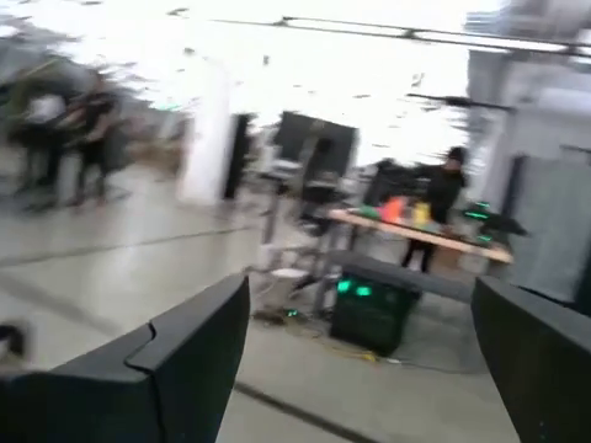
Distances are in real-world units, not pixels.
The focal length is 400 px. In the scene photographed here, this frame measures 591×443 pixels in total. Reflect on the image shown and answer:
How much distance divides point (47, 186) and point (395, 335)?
3868 millimetres

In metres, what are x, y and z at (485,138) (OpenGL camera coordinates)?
(2.132, 0.930, -4.348)

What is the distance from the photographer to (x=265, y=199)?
654.7 centimetres

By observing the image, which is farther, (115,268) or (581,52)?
(581,52)

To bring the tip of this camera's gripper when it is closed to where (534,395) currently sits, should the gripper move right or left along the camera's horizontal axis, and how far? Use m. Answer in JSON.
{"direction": "right", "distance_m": 0.030}

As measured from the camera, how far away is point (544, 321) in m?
0.07

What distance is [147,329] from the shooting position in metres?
0.07

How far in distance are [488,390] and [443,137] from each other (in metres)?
2.96

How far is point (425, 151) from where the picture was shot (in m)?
4.57

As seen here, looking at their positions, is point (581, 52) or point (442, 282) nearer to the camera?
point (442, 282)

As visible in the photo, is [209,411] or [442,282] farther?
[442,282]

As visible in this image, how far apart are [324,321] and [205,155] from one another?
3489mm

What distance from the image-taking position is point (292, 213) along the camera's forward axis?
12.271 ft

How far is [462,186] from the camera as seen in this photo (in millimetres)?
3289

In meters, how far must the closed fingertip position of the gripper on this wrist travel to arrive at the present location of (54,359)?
2.24

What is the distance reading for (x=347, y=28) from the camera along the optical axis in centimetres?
474.6

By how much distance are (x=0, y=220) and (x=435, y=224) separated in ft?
12.42

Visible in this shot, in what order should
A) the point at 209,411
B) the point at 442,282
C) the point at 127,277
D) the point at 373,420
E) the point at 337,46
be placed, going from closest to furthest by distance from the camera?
the point at 209,411, the point at 373,420, the point at 442,282, the point at 127,277, the point at 337,46

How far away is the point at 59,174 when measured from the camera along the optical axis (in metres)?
4.39

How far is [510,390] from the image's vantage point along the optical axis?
8.4cm

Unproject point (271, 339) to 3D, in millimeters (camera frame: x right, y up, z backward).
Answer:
(-148, -748, -2562)

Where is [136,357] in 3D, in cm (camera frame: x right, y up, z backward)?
(-2.5, -2.1, -6.4)

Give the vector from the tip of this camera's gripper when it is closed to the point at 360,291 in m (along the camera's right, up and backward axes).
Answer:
(0.426, -0.456, -2.605)

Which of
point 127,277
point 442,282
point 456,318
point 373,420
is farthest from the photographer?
point 456,318

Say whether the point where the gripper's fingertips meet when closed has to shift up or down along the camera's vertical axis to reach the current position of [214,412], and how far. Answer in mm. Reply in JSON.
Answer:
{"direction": "down", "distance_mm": 21}

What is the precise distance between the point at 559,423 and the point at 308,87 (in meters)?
5.20

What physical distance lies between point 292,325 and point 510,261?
149.9 centimetres
